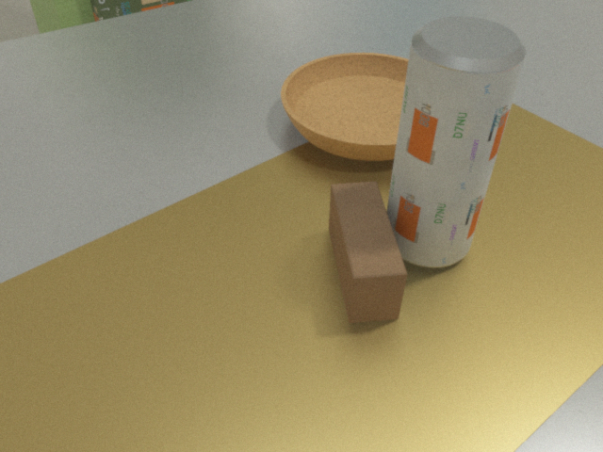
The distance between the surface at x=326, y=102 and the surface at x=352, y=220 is 0.18 m.
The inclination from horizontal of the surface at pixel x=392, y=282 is 90°.
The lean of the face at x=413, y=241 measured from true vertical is 0°.
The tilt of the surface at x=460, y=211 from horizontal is 90°.
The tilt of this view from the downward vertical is 47°.
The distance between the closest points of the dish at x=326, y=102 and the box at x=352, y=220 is 0.06 m.
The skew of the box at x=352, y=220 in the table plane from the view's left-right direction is 83°.
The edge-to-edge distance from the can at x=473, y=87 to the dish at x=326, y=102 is 0.05 m.
